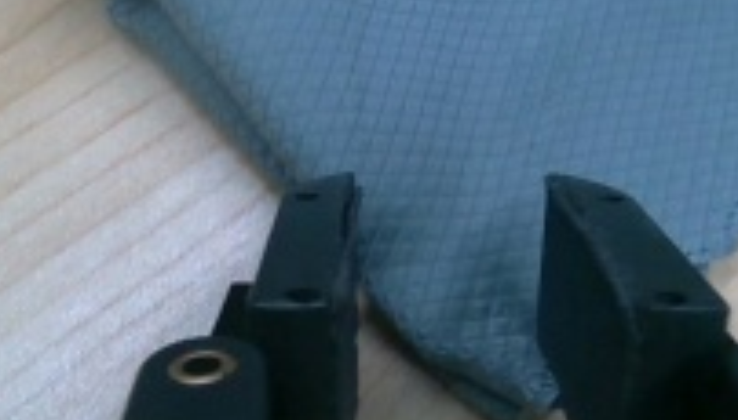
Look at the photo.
* **camera depth of pixel [115, 82]:** 13 cm
* **camera-to-pixel [484, 191] distance:** 10 cm
* **farthest of pixel [89, 93] and pixel [637, 399]:** pixel [89, 93]
